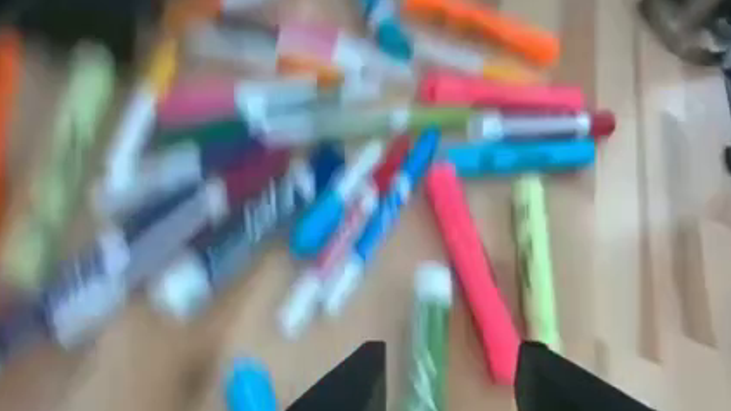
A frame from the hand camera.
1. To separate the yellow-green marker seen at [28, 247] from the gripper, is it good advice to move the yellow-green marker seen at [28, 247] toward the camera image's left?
Yes
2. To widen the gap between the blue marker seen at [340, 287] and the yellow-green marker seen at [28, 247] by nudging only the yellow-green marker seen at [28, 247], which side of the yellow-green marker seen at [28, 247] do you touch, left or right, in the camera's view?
Right
